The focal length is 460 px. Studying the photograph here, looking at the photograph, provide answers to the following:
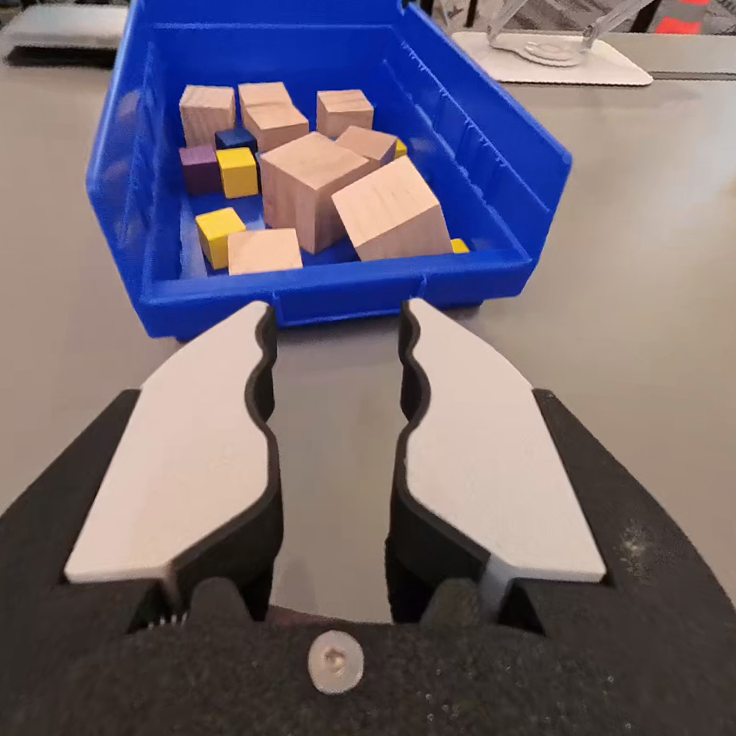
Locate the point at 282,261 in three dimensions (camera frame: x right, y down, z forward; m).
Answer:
(-0.047, -0.059, 0.245)

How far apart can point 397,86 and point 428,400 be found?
375 millimetres

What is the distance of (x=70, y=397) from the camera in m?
0.227

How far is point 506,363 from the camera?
0.102 metres

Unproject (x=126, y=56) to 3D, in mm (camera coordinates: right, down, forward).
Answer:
(-140, -180, 248)

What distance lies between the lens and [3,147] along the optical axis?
35.6 centimetres

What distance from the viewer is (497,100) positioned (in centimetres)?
26.2

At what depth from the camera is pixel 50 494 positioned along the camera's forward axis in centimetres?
7.0

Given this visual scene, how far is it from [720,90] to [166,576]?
2.573 feet

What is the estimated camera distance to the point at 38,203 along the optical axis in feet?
1.039

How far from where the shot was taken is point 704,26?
3211 mm

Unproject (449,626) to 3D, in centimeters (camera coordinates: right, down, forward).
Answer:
(0.9, 3.0, 5.8)

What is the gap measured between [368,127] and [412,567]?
1.247 feet

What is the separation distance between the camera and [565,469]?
0.079 metres

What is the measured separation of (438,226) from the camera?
0.254m
